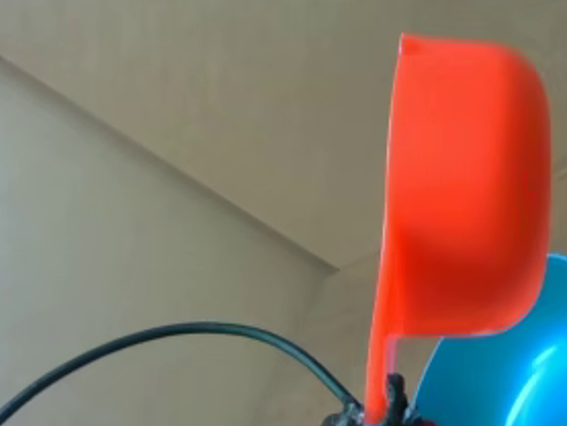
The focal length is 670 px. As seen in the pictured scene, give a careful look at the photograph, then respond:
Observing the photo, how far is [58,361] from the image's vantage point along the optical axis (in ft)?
3.251

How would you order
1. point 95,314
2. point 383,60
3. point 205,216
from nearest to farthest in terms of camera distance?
point 383,60 → point 95,314 → point 205,216

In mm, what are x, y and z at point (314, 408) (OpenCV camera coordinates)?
(42, 253, 871)

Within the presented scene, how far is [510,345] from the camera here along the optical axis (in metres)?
0.417

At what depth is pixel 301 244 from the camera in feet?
3.424

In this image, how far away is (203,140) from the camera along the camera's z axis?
900 mm

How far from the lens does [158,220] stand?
1073 millimetres

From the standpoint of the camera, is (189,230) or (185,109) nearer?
(185,109)

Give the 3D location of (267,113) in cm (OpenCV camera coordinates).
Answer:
(-1.6, -11.5, 78.2)

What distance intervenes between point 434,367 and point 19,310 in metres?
0.727

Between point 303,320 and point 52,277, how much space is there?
379 millimetres

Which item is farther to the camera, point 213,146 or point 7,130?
point 7,130

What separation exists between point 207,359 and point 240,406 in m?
0.089

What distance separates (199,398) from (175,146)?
1.243ft

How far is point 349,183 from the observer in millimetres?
831

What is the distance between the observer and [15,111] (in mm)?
1064

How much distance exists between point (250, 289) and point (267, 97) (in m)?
0.422

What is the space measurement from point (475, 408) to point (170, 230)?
2.379ft

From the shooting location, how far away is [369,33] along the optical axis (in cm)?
60.0

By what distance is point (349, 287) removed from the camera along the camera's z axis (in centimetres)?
101.0

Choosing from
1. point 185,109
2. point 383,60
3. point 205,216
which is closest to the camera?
point 383,60

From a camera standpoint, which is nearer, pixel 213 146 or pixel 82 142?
pixel 213 146

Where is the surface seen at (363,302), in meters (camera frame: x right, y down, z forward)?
(0.112, 0.123, 0.920)
